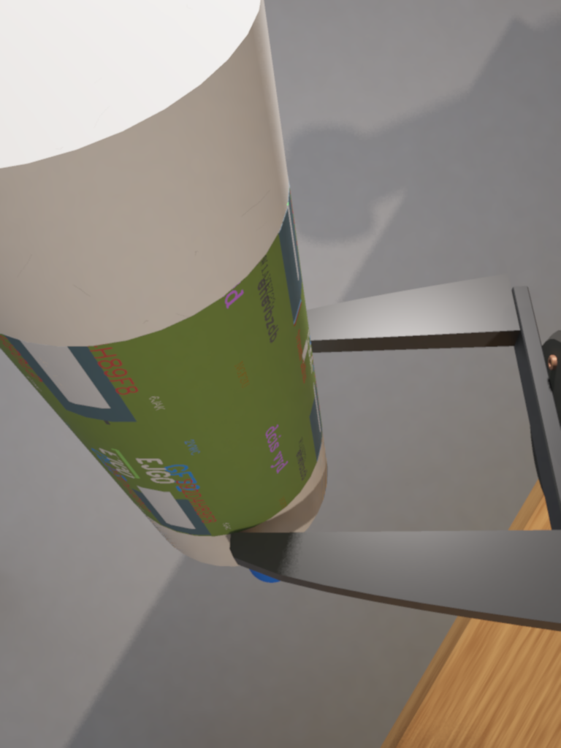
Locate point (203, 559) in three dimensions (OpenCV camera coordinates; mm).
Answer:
(-29, 70, 234)

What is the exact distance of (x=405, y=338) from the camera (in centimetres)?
23.8

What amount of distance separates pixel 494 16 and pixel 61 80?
1.663 meters

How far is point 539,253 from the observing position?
142.0 cm

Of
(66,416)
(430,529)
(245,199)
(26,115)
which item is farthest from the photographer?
(430,529)

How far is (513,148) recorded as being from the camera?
1434 millimetres

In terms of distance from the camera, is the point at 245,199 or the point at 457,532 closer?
the point at 245,199

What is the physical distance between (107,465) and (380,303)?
0.126 metres

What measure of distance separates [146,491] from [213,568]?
127.4 cm

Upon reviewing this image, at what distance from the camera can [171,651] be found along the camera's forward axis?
1.375 meters

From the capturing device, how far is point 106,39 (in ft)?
0.318

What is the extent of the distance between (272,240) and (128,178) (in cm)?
4.1

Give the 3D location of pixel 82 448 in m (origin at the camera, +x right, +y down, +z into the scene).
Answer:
(-0.446, 0.169, 1.403)

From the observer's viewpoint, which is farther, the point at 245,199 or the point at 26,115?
the point at 245,199

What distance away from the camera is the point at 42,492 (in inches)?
55.04

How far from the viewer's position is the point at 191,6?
9.9 centimetres

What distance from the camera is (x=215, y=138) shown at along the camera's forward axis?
0.095 m

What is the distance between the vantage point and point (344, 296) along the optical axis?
141.8 centimetres

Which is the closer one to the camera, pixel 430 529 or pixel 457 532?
pixel 457 532

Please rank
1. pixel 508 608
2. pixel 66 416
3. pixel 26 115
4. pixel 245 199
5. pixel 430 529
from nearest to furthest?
1. pixel 26 115
2. pixel 245 199
3. pixel 66 416
4. pixel 508 608
5. pixel 430 529

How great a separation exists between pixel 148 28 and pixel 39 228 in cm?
3.6

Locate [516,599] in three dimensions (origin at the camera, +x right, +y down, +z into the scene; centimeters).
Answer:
(6.9, 6.6, 18.1)

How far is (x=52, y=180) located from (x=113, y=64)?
2.2 centimetres
